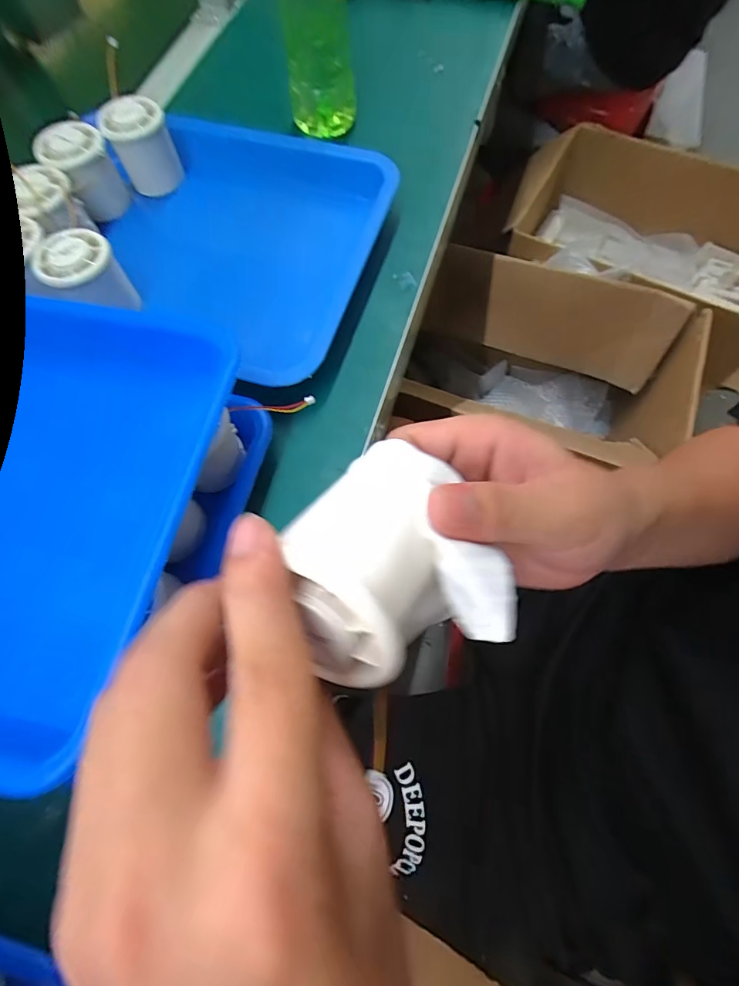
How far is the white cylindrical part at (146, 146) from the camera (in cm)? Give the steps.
Edge pixels: (117, 96), (173, 192)
Physical span ≈ 10.4 cm
Span in the image = √((173 − 117)² + (192 − 96)²) = 111 px
Focal length ≈ 430 px
Distance = focal length × physical span ÷ span in the image = 430 × 10.4 ÷ 111 = 40.3 cm
